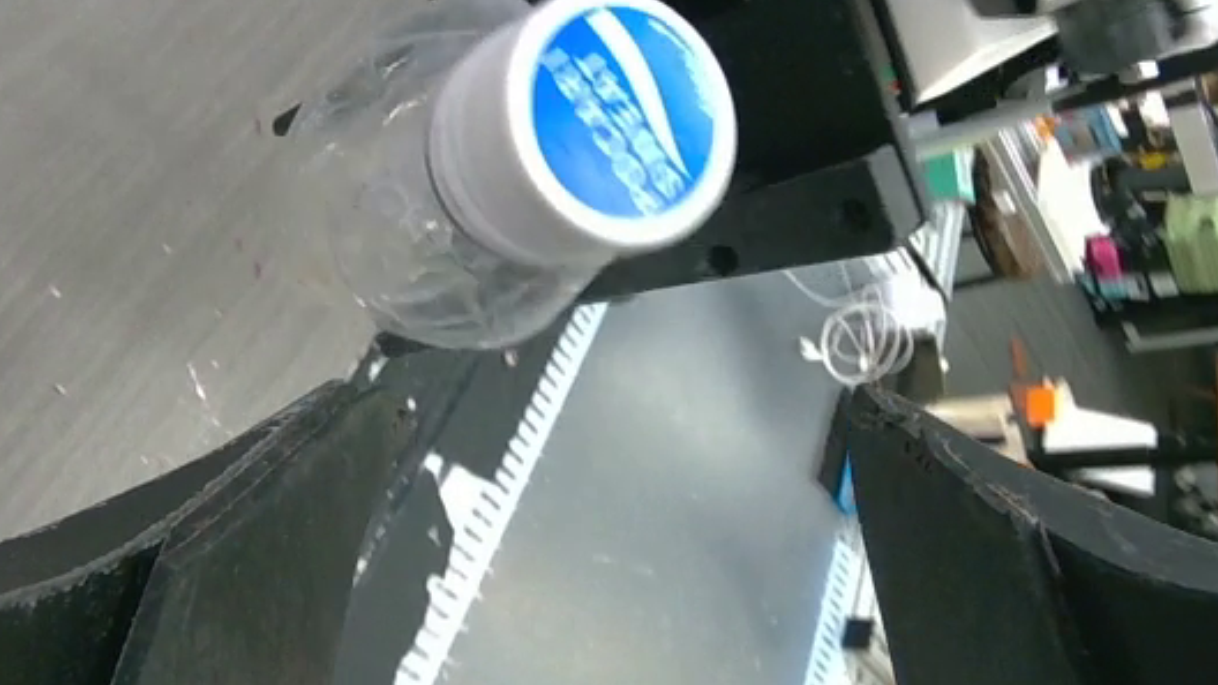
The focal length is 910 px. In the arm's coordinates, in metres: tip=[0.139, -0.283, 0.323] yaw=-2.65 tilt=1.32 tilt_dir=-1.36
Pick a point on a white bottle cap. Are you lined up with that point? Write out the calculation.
White bottle cap: pixel (587, 123)
Spot straight below the gripper: (29, 509)
Error right in the image ≈ -0.046 m (as if seen from straight overhead; perspective puts the point's pixel right of the landing spot)
Error up in the image ≈ 0.019 m
Image right, in the arm's axes = (cos(yaw), sin(yaw)) = (cos(-2.65), sin(-2.65)) = (-0.882, -0.472)
Image up, in the arm's axes = (-sin(yaw), cos(yaw)) = (0.472, -0.882)
Move = error right × image right + error up × image up = -0.046 × (-0.882, -0.472) + 0.019 × (0.472, -0.882) = (0.050, 0.005) m
Goal = tip + move = (0.139, -0.283) + (0.050, 0.005) = (0.189, -0.278) m
Length of the move = √(0.050² + 0.005²) = 0.050 m
Lined up (within 0.02 m)? 0.050 ≥ 0.02, so no
